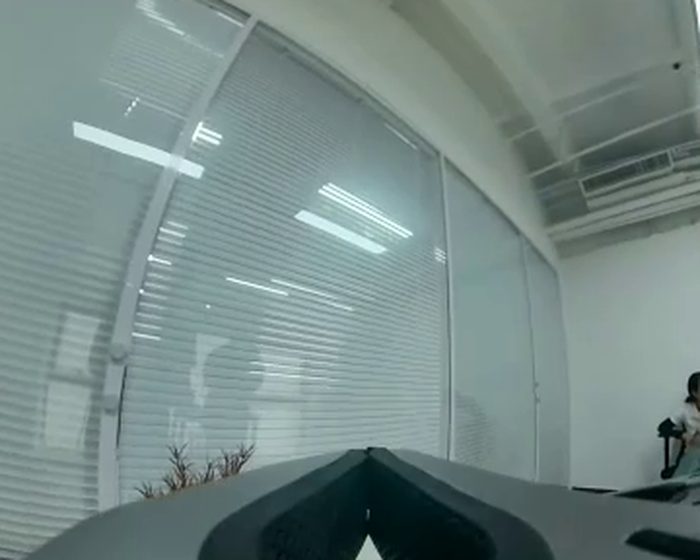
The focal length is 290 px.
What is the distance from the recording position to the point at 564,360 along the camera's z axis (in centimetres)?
212.1

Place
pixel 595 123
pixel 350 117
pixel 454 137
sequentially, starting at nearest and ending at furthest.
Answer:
pixel 350 117
pixel 454 137
pixel 595 123

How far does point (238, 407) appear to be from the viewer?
61.4 centimetres

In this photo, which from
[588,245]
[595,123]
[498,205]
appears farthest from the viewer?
[588,245]

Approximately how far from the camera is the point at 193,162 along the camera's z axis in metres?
0.691

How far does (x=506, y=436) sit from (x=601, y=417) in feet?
4.966

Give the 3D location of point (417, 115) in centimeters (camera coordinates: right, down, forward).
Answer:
(34.6, -88.2, 143.8)

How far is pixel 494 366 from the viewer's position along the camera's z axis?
1.325m

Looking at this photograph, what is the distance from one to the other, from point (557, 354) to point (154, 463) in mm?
2586

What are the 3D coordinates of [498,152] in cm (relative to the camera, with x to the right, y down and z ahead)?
(119.3, -105.7, 213.0)

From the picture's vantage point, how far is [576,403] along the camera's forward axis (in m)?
2.034

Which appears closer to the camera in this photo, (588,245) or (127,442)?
(127,442)

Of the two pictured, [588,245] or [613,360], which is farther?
[588,245]

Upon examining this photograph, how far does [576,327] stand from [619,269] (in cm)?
71.6

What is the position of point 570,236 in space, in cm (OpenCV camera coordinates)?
(215.2, -46.1, 243.4)

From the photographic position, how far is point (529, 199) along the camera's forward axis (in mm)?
2379

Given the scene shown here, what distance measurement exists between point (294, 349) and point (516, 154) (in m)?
2.844

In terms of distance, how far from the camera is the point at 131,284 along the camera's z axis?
528 millimetres

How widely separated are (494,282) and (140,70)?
1756 mm

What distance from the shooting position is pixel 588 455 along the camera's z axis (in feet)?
5.936

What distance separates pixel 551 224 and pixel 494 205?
1357mm

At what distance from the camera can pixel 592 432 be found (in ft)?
6.094
